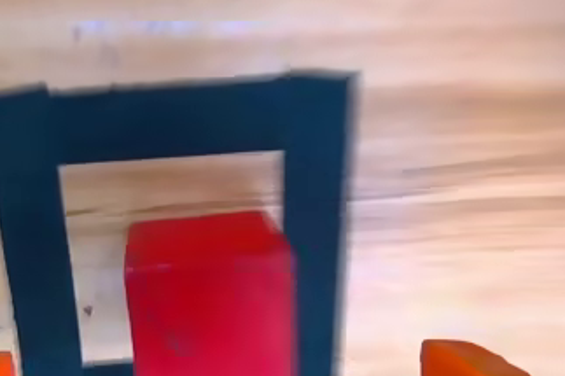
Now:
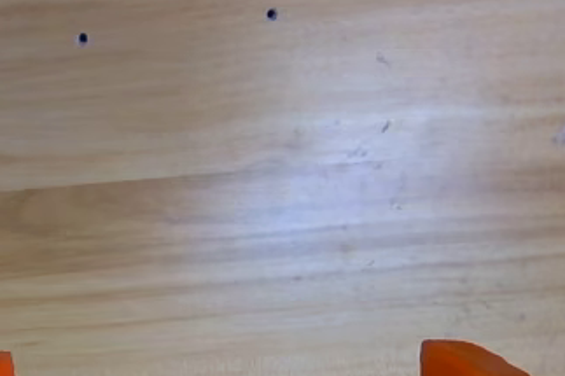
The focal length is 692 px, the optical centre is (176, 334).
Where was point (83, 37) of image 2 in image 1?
out of view
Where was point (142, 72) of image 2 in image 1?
out of view
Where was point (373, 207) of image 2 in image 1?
out of view
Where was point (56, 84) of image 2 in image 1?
out of view
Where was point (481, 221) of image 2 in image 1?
out of view
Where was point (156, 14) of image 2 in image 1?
out of view
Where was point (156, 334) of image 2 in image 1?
out of view
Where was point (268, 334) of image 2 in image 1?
out of view
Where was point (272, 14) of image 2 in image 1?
out of view
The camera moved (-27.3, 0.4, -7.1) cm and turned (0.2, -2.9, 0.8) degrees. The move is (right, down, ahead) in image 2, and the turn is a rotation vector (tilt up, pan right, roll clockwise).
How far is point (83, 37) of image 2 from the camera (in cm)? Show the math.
Match in image 1: out of view, so can't triangulate
Estimated depth ≈ 24.5 cm
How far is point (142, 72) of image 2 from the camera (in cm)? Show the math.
Match in image 1: out of view, so can't triangulate
Estimated depth ≈ 24.8 cm
